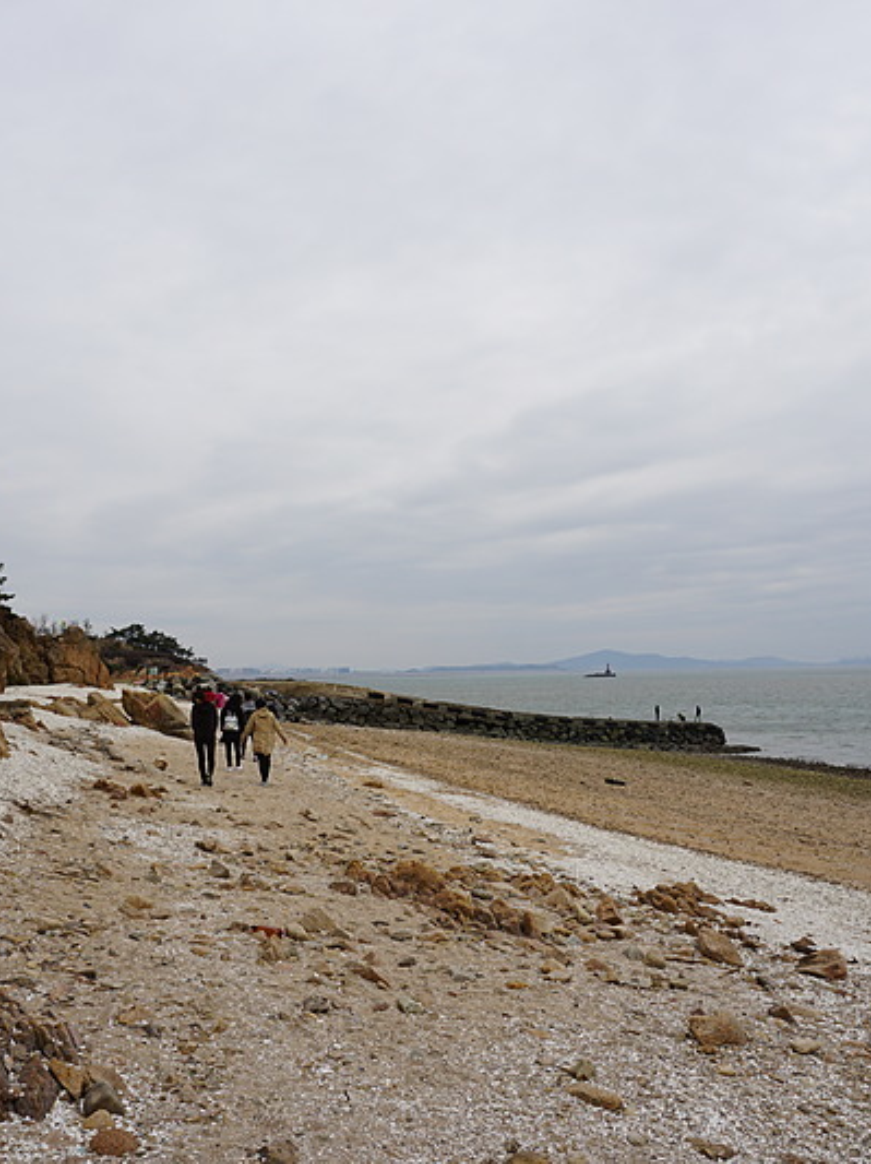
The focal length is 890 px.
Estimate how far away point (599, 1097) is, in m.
5.176
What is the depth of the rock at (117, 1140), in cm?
425.0
